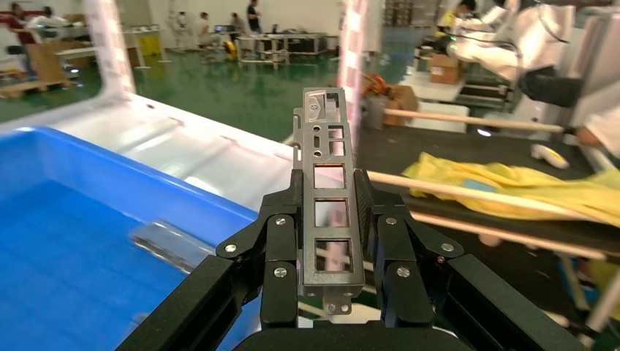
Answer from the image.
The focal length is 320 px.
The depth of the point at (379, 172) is 110.9 centimetres.
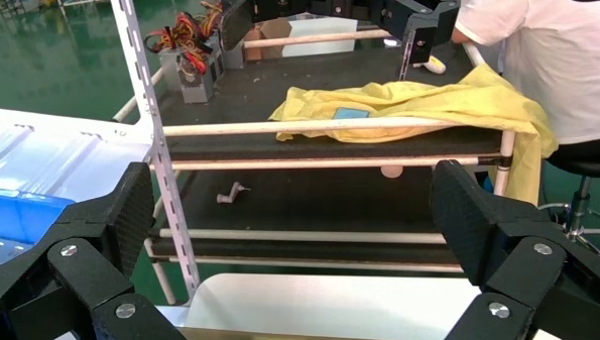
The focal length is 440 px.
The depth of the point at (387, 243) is 139.9 centimetres.
